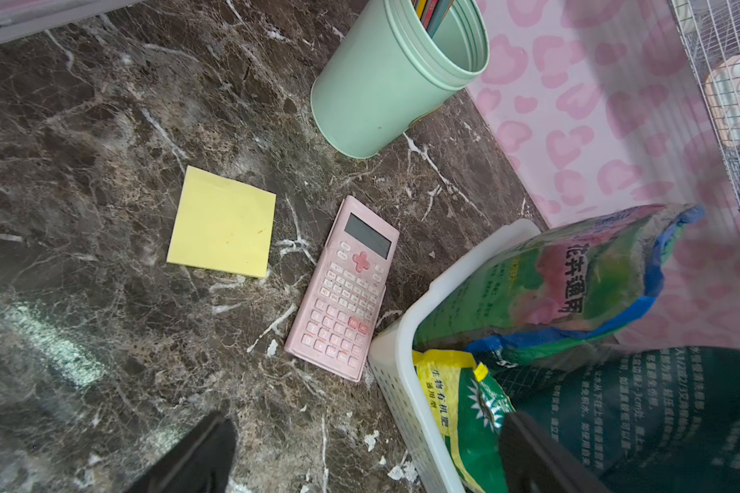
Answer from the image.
Question: remaining gripper advance to the yellow printed fertilizer bag at (468, 400), in cm? Tell me briefly.
Answer: Roughly 9.8 cm ahead of the tips.

Question: remaining gripper advance to the pink calculator at (340, 305), in cm? Tell me briefly.
Answer: Roughly 18.9 cm ahead of the tips.

Question: remaining gripper advance to the yellow sticky note at (223, 224), in cm? Tell me briefly.
Answer: Roughly 18.7 cm ahead of the tips.

Question: remaining gripper advance to the glossy green fertilizer bag at (566, 287), in cm? Tell me briefly.
Answer: Roughly 11.3 cm ahead of the tips.

Question: On which side, left or right, of the fingers is the glossy green fertilizer bag at (566, 287)? Tell me briefly.
Answer: Right, that's it.

Question: How far to the side of the end effector does the yellow printed fertilizer bag at (468, 400) lie, in cm? Reply in plain English.
Answer: Roughly 7.4 cm to the right for the yellow printed fertilizer bag at (468, 400).

Question: From the jaws, how far left or right is the yellow sticky note at (223, 224), in cm? Tell me briefly.
Answer: 12.1 cm to the left or so.

Question: Give the horizontal offset in the image from the fingertips to the pink calculator at (340, 305). Give it in cm. Tell me briefly.
Answer: 2.5 cm to the left, approximately.

